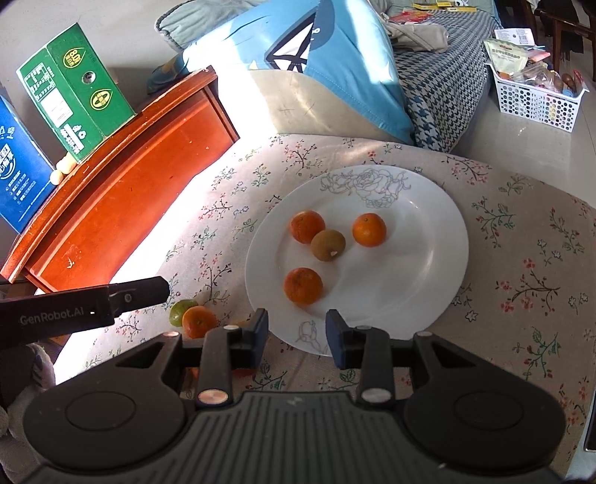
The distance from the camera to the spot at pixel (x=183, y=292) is 0.304m.
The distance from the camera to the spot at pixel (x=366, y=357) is 0.075m.
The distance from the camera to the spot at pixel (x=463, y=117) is 0.517m.
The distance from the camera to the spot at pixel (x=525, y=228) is 0.183m.
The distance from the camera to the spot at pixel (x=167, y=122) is 0.388m.
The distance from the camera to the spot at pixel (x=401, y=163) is 0.284m.
